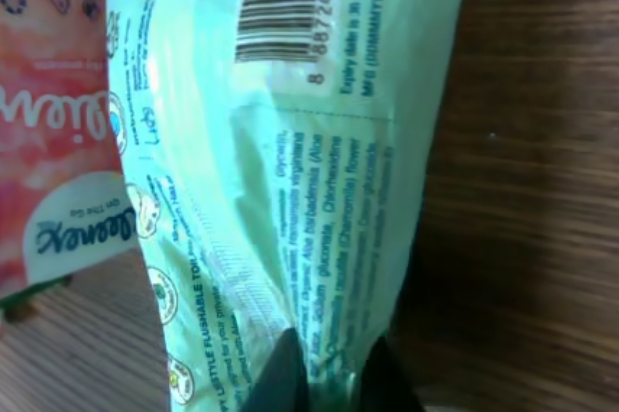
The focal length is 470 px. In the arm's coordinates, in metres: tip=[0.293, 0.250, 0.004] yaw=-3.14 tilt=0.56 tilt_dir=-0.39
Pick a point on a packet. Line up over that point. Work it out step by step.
Packet: at (300, 166)
Spot straight below the gripper: (373, 315)
Offset right in the picture: about 0.004 m
Offset up in the picture: about 0.041 m
Picture right, in the arm's axes = (cos(yaw), sin(yaw)) = (cos(-3.14), sin(-3.14)) = (-1.000, -0.002)
Picture up, in the arm's axes = (-sin(yaw), cos(yaw)) = (0.002, -1.000)
Move = offset right * picture right + offset up * picture up = 0.004 * (-1.000, -0.002) + 0.041 * (0.002, -1.000) = (-0.004, -0.041) m
New position = tip + move = (0.293, 0.250) + (-0.004, -0.041) = (0.289, 0.209) m
Length of the move = sqrt((-0.004)^2 + (-0.041)^2) = 0.041 m
Lined up already (within 0.02 m)? 0.041 >= 0.02, so no
